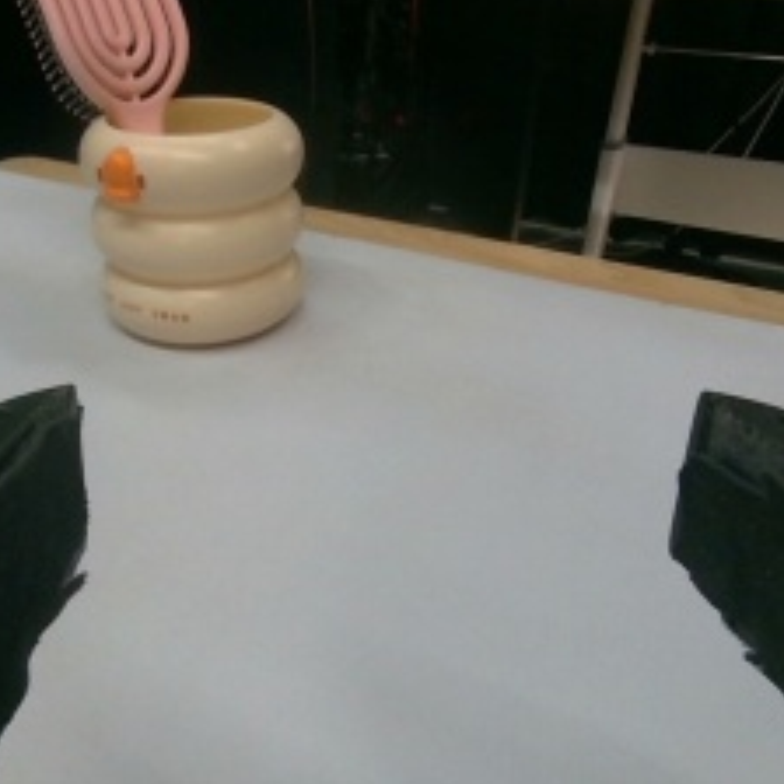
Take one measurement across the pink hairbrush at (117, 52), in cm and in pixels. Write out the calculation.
Actual size ≈ 5.3 cm
Edges: (57, 52), (187, 52)
Size in the image = 187 - 57 = 130 px
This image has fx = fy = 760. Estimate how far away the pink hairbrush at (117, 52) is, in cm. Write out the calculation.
Distance = focal length * actual size / size in the image = 760 * 5.3 / 130 = 31.0 cm
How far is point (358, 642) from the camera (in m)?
0.217
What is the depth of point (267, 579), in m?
0.239
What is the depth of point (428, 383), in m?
0.337
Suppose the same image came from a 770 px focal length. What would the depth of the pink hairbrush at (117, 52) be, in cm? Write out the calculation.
Distance = focal length * actual size / size in the image = 770 * 5.3 / 130 = 31.4 cm
